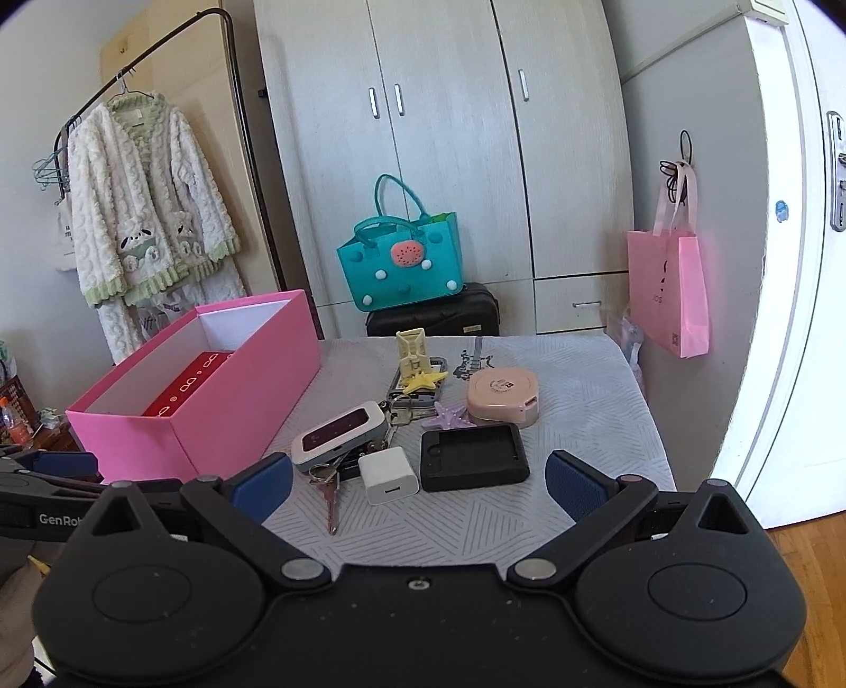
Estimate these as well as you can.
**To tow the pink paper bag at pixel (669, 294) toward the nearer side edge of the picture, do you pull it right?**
yes

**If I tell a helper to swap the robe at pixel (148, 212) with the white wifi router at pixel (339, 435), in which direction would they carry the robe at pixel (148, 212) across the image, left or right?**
right

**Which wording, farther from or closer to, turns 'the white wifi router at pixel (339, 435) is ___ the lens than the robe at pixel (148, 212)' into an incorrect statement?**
farther from

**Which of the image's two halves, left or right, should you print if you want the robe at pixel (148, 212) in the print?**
left

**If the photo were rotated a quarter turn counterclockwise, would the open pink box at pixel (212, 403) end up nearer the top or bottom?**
bottom

